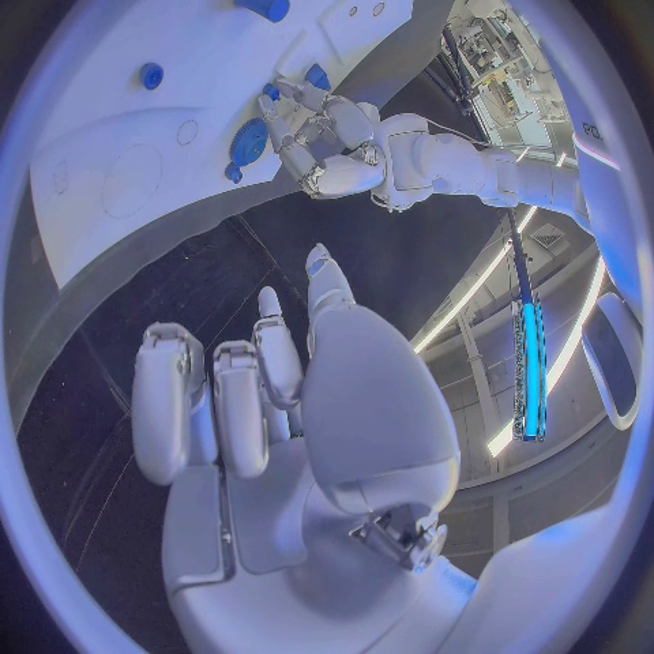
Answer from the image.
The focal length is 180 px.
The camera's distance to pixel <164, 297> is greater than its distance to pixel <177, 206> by 26.7 centimeters.
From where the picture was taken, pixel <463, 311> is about 259.2 centimeters away.
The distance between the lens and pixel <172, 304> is 47.0 centimeters.
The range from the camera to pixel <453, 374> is 241.5 centimeters.
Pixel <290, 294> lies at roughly 85.9 centimeters from the camera.
